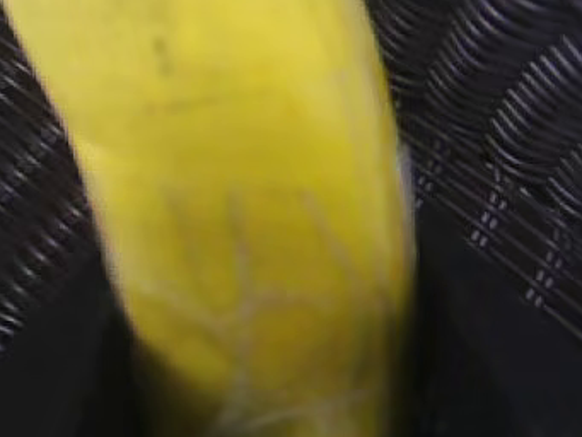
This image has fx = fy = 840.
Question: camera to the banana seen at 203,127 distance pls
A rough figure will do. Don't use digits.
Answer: Eight centimetres

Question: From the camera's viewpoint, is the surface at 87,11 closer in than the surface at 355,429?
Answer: Yes

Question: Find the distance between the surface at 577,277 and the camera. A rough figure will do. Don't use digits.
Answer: Twenty-three centimetres

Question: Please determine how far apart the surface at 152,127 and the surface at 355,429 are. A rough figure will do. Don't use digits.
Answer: Four centimetres

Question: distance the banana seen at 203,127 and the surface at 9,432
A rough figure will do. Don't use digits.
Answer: Three centimetres

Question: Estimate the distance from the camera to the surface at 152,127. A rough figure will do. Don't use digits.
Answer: Eight centimetres

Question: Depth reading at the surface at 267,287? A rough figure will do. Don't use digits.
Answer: Nine centimetres

